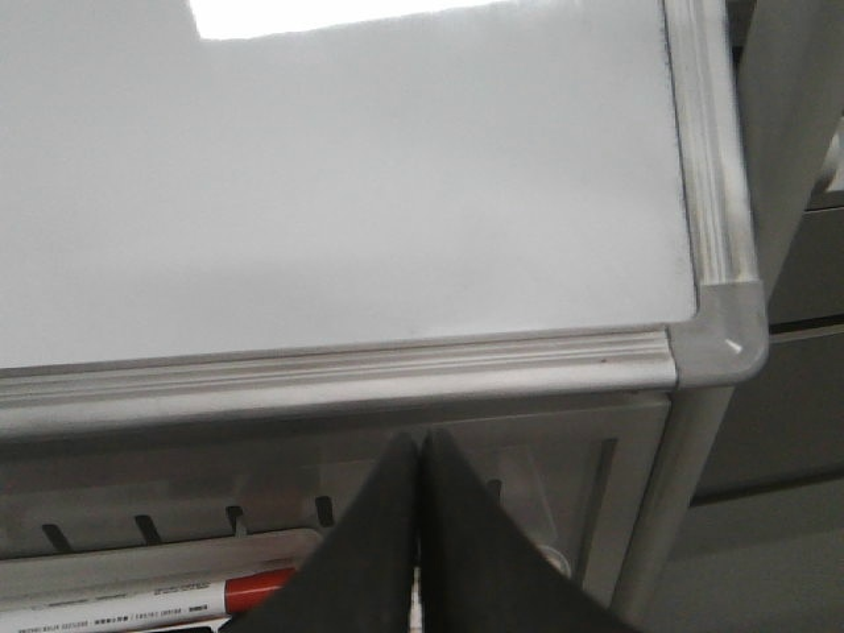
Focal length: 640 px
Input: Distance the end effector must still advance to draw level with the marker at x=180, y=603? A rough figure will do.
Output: ~0.13 m.
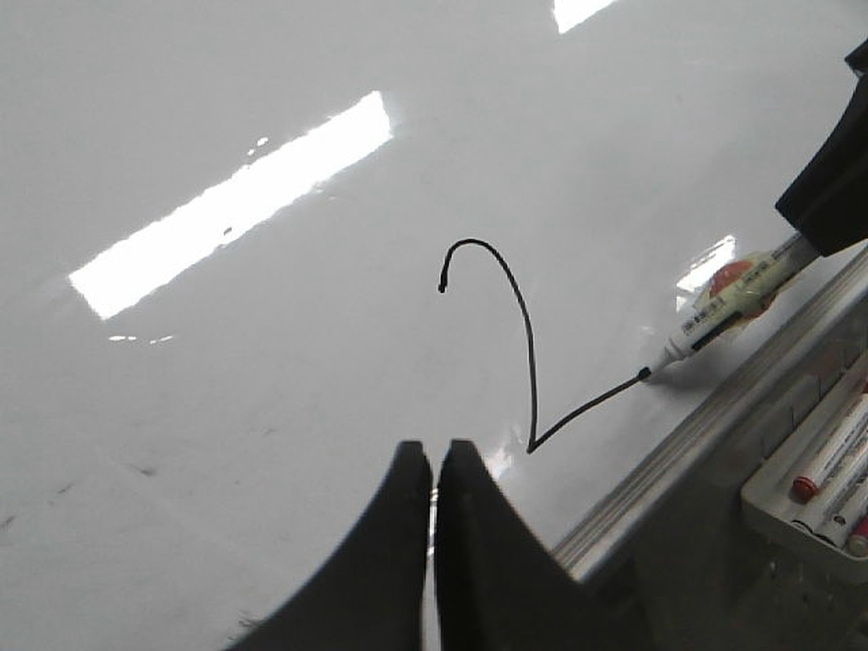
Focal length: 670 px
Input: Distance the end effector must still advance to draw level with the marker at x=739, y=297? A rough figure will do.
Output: ~0.19 m.
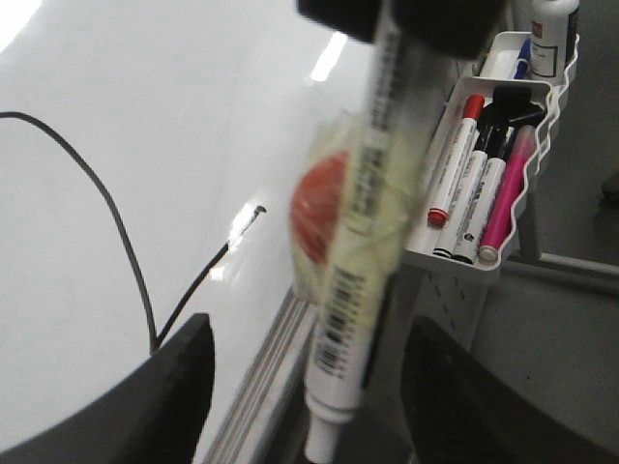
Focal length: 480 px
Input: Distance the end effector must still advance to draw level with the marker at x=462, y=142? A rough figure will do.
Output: ~0.33 m.
